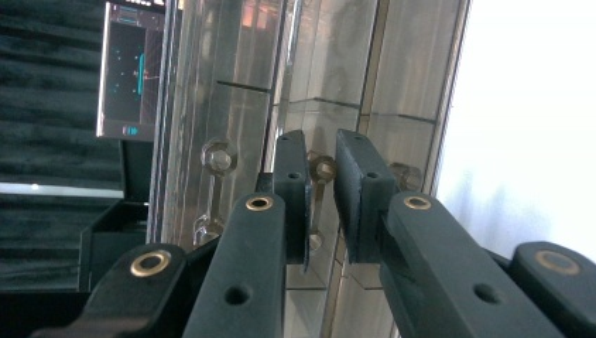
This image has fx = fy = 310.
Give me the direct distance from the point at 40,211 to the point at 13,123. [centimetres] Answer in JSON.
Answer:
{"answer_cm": 44.1}
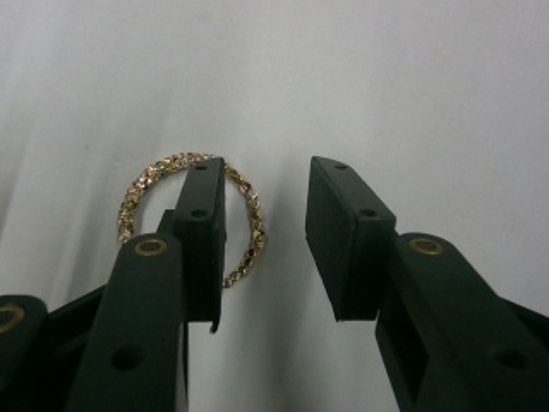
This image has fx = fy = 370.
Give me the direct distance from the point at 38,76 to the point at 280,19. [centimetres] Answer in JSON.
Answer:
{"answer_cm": 8.4}
